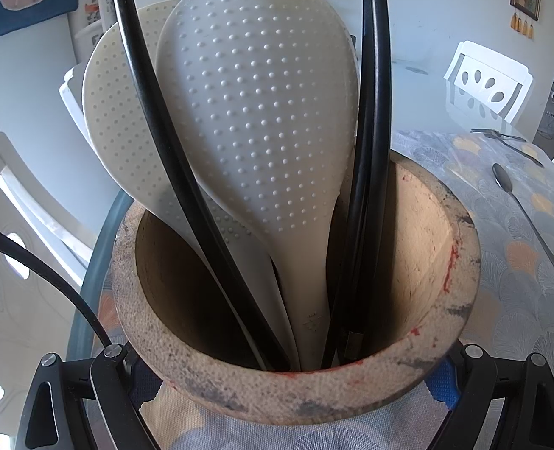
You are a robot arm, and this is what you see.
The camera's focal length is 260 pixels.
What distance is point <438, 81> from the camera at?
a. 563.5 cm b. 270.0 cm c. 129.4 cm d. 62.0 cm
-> d
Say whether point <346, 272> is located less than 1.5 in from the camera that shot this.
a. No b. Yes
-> a
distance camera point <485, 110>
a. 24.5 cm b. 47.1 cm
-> b
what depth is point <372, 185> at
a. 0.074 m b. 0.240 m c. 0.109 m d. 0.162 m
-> a
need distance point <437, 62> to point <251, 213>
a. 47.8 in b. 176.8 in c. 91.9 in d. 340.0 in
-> a
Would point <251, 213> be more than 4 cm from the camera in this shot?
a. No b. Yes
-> b
